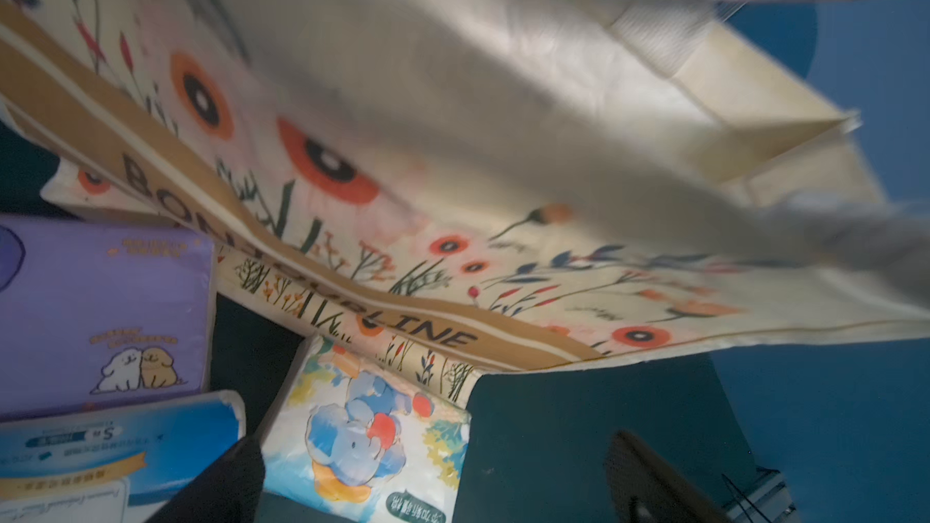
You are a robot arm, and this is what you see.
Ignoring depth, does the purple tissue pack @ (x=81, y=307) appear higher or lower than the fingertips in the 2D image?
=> higher
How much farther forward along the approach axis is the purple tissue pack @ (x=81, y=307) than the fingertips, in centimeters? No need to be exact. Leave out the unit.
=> 8
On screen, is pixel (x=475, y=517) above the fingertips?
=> no
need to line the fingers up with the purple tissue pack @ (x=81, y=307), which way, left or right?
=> left
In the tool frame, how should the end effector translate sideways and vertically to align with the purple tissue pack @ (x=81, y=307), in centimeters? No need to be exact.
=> 18 left, 3 down
